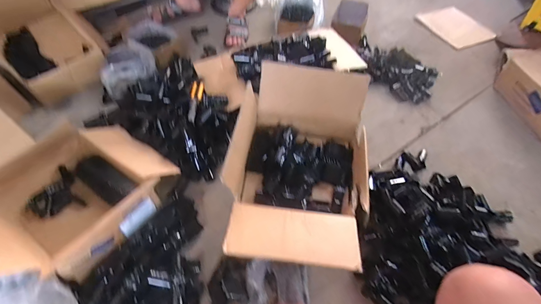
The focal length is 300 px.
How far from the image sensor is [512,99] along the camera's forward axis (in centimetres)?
111.4

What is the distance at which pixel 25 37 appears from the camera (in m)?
1.18

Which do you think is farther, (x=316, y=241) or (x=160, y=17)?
(x=160, y=17)

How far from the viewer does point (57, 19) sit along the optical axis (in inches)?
48.47

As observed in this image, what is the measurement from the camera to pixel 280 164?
827 millimetres

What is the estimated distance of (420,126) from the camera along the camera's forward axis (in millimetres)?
1072

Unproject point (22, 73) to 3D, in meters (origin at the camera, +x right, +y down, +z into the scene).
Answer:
(-0.959, -0.306, 1.144)

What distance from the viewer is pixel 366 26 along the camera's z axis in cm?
145.1

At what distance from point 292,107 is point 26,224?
823 mm

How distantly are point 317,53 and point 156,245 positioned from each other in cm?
80.8

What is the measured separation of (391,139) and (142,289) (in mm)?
880

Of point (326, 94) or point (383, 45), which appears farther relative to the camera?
point (383, 45)

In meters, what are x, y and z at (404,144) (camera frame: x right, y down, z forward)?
(0.468, -0.028, 1.034)

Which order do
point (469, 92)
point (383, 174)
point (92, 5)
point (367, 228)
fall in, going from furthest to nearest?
point (92, 5) > point (469, 92) > point (383, 174) > point (367, 228)

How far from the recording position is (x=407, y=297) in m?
0.69

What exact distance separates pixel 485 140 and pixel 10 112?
1.67 metres

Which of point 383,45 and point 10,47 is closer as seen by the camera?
point 10,47

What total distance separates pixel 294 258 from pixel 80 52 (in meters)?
1.14

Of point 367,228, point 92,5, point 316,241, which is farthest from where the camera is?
point 92,5

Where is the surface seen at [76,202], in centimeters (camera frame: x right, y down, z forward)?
(-56.7, 14.6, 86.2)

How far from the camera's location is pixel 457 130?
1054 millimetres

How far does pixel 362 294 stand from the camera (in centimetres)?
72.6

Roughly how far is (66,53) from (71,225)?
716 mm
